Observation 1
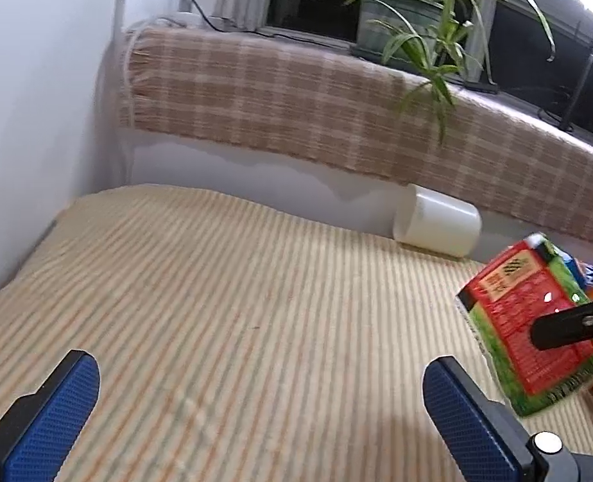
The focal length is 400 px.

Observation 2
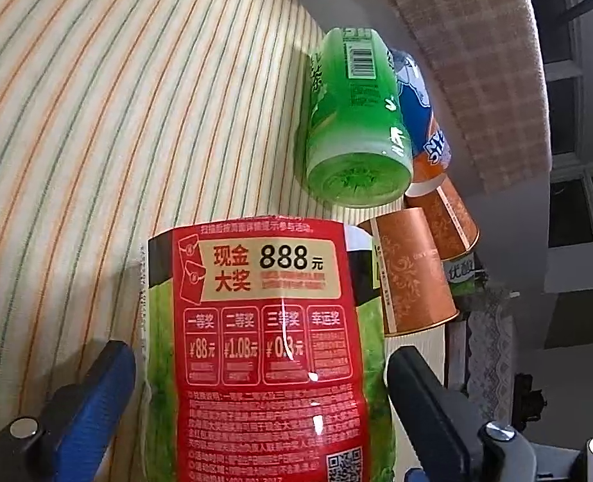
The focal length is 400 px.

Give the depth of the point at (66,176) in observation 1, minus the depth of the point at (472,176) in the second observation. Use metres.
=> -0.167 m
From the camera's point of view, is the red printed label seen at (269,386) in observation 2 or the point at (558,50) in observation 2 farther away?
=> the point at (558,50) in observation 2
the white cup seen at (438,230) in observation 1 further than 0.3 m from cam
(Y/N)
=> Y
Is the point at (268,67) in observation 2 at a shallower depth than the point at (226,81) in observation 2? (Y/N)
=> N
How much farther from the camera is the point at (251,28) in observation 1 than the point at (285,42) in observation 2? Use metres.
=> 0.806 m
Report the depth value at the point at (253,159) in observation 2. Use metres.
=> 0.203 m
